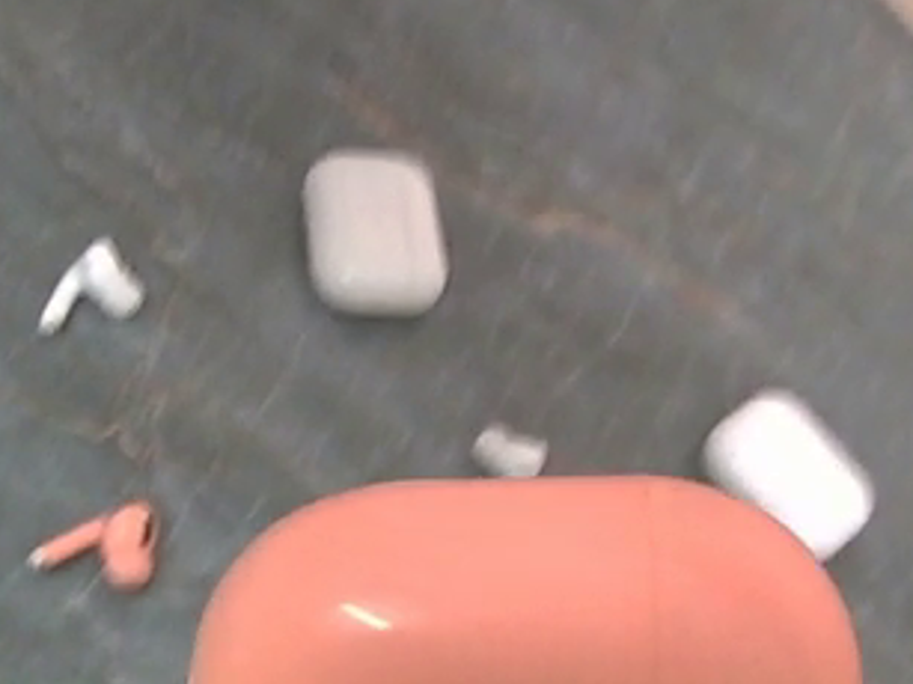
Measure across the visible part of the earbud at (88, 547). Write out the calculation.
Real size ≈ 3.1 cm
Edge pixels: (37, 547), (156, 547)
Size in the image = 156 - 37 = 119 px
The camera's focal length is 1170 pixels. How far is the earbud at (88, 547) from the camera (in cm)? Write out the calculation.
Distance from the camera = focal length * real size / size in the image = 1170 * 3.1 / 119 = 30.5 cm
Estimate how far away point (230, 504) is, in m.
0.34
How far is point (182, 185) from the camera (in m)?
0.39
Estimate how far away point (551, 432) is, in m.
0.39
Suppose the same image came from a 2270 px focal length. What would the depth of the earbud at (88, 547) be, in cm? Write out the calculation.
Distance from the camera = focal length * real size / size in the image = 2270 * 3.1 / 119 = 59.1 cm
